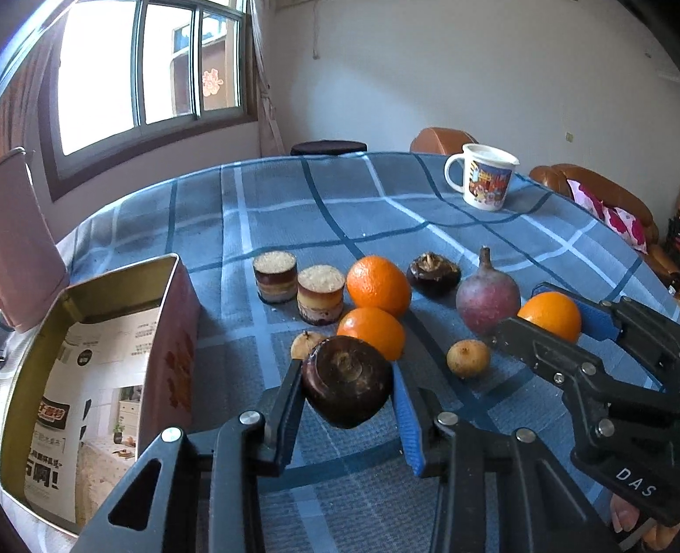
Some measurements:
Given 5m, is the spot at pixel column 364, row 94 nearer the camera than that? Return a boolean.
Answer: True
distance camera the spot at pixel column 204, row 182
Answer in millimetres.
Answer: 351mm.
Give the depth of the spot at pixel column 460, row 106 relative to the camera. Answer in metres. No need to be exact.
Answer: 1.90m.
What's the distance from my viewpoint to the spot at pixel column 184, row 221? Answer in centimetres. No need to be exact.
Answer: 31cm.
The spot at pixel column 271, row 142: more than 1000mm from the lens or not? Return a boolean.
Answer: True
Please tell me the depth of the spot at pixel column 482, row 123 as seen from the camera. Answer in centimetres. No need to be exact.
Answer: 194cm.
